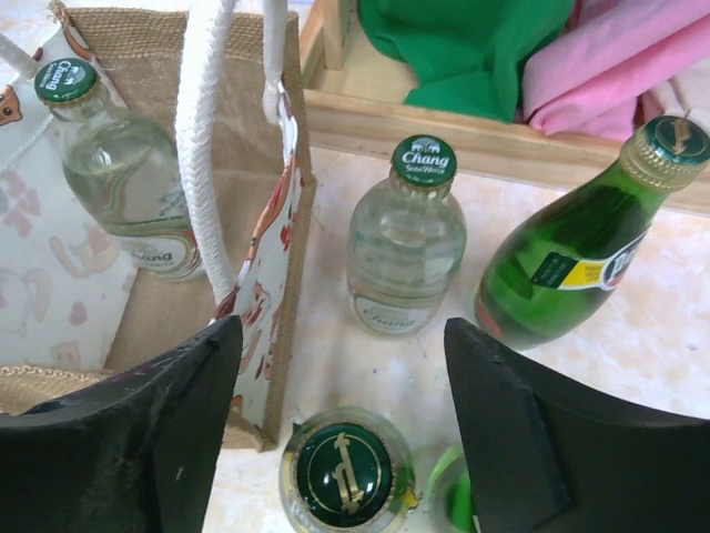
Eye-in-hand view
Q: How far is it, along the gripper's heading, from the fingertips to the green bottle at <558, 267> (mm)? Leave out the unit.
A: 61
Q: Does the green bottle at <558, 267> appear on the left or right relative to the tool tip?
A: right
